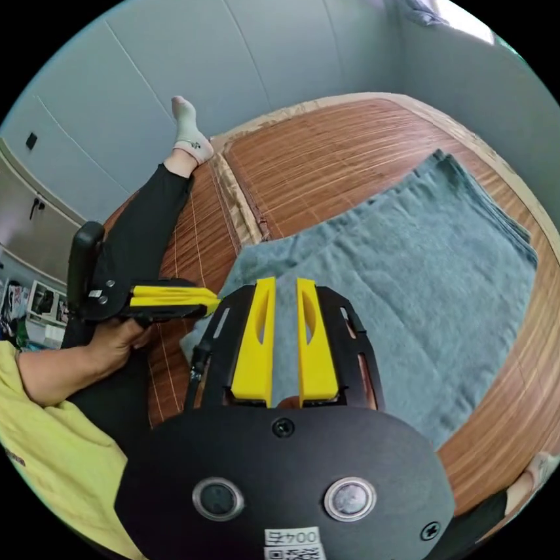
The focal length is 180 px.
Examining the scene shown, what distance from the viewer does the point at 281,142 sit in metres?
0.350

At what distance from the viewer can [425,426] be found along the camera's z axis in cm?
10.8

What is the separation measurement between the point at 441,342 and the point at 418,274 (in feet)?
0.262

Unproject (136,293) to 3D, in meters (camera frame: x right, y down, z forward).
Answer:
(-0.167, 0.014, 0.174)

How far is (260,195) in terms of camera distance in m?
0.297

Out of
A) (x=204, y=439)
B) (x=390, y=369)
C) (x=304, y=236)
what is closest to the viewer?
(x=204, y=439)

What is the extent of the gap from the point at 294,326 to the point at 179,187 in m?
0.396

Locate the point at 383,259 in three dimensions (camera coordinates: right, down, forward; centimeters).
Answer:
(11.8, -2.5, 18.8)

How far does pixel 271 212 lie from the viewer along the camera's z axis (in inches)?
10.84

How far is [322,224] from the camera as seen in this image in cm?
21.9

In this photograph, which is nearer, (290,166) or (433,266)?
(433,266)

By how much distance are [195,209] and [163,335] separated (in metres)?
0.254

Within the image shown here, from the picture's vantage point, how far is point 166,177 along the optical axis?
1.101ft

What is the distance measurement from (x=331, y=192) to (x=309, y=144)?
166 millimetres

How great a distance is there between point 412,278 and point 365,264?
0.188 ft

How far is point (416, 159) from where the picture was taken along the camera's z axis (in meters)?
0.245

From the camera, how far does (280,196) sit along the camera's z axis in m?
0.284

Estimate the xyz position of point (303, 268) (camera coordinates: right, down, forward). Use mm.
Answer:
(27, -13, 208)

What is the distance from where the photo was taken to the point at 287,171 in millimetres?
305

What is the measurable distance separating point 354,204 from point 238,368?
0.263 meters

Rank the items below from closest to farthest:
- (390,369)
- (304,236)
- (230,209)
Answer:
1. (390,369)
2. (304,236)
3. (230,209)

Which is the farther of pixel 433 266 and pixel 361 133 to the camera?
pixel 361 133

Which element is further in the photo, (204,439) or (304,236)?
(304,236)
